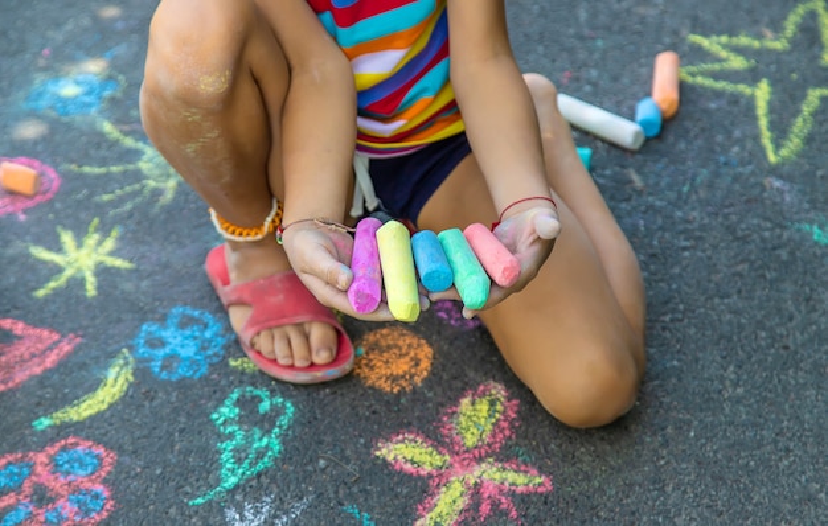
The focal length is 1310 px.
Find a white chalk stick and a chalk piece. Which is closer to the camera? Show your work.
White chalk stick: pixel (601, 123), depth ≈ 141.2 cm
Chalk piece: pixel (398, 271), depth ≈ 96.1 cm
Depths: 96.1 < 141.2
Closer: chalk piece
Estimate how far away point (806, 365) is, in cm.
118.0
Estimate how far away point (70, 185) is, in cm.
138.5
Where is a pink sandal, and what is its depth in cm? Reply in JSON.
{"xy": [278, 312], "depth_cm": 119.9}
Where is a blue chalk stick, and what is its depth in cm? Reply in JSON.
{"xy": [431, 262], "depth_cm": 96.1}
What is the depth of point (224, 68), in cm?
104.3
